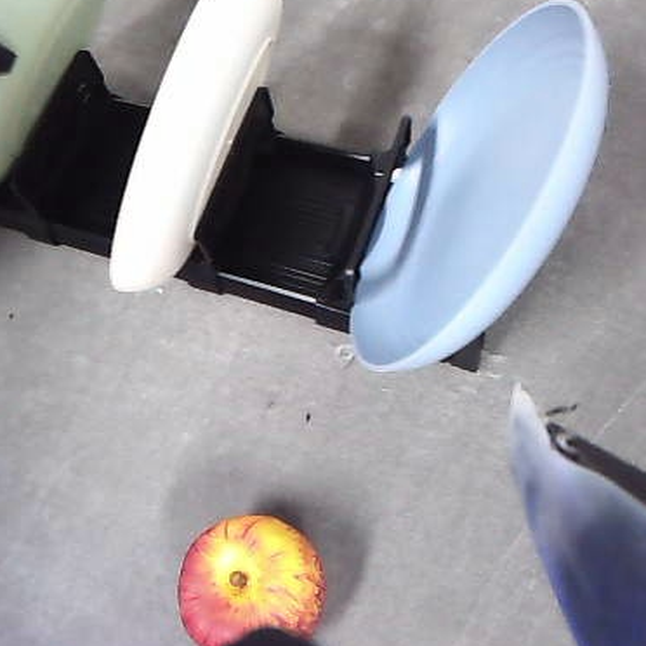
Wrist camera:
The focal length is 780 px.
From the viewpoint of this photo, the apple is 0.379 m away.
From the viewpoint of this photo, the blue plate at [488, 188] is 0.377 m away.
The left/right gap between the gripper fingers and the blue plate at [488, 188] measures 0.112 m to the right.
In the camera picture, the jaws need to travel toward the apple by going down.
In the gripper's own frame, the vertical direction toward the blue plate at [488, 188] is down.
